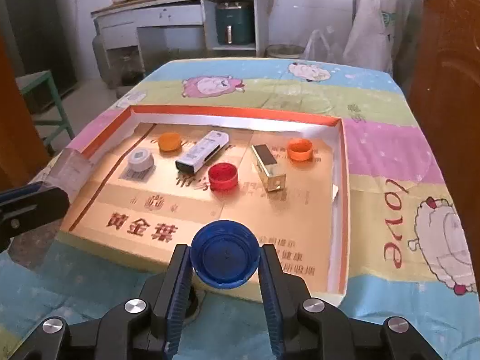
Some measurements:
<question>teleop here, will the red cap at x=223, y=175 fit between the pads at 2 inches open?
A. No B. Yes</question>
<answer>B.</answer>
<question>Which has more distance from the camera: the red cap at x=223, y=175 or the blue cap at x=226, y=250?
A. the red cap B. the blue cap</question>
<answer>A.</answer>
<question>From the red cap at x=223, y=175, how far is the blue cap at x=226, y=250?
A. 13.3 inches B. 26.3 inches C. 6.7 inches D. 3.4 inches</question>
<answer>C.</answer>
